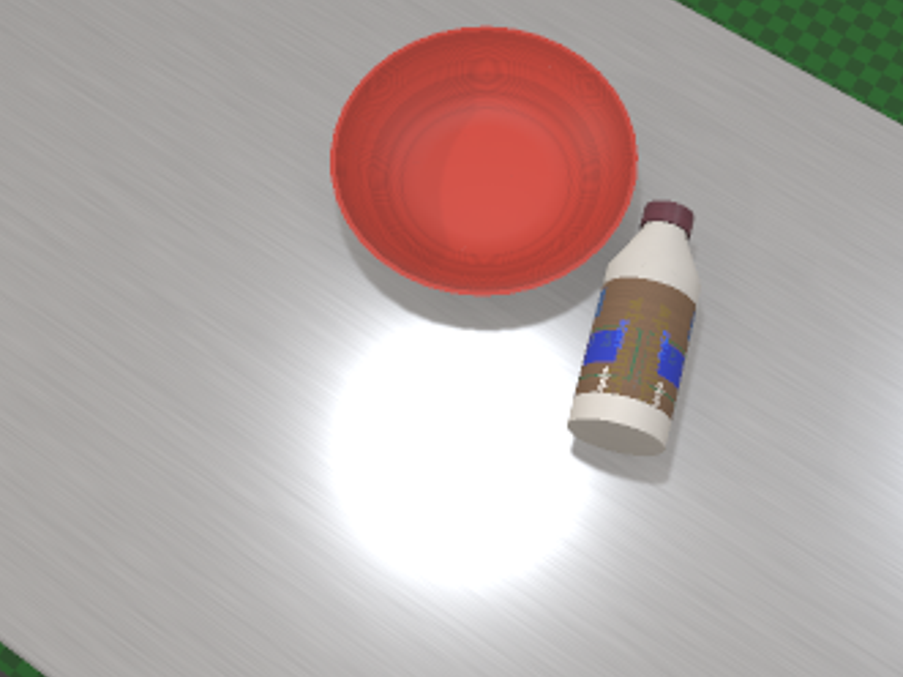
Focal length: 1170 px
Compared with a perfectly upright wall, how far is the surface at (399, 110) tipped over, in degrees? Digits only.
53
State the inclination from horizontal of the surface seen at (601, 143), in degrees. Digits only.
42
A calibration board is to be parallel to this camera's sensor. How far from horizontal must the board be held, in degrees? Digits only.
21
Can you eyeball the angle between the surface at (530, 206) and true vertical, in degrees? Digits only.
90
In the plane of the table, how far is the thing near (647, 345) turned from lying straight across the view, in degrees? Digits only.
74
